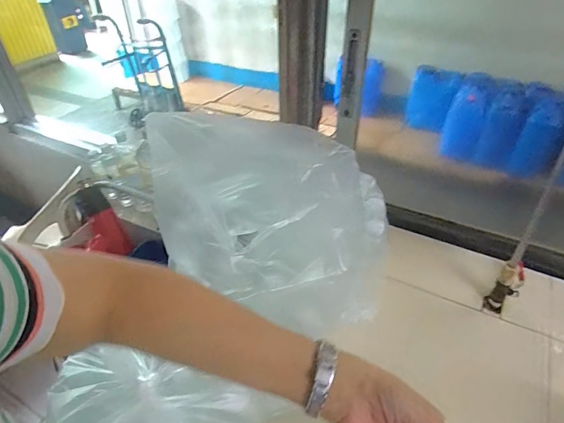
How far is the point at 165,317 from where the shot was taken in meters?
0.320

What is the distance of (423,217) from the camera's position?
0.956 meters

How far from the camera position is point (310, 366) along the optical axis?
0.307 m

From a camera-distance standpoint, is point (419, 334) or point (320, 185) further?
point (419, 334)

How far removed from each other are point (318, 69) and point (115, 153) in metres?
0.643

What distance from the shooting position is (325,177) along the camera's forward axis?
411 mm

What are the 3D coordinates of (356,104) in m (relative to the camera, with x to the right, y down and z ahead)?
(0.171, -0.247, 0.887)

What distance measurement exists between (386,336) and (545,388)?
0.870 feet

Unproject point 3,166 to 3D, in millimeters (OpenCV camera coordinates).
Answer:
(-1312, -211, 1747)

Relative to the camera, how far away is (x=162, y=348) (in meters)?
0.317

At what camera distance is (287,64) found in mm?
831

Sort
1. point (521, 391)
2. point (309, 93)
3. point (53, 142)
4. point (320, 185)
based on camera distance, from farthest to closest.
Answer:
1. point (53, 142)
2. point (309, 93)
3. point (521, 391)
4. point (320, 185)

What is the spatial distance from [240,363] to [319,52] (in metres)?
0.733

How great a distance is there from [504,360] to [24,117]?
1.892 meters

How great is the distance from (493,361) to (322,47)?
71.5 cm

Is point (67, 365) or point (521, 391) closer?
point (67, 365)

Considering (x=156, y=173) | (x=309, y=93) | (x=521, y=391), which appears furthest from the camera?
(x=309, y=93)

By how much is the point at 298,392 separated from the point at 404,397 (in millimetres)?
82

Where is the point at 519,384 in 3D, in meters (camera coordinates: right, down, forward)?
(0.413, 0.301, 0.682)

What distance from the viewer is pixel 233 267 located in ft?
1.596

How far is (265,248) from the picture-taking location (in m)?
0.526

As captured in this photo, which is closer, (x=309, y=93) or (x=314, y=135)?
(x=314, y=135)

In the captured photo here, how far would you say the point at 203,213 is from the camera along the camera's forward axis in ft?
1.858
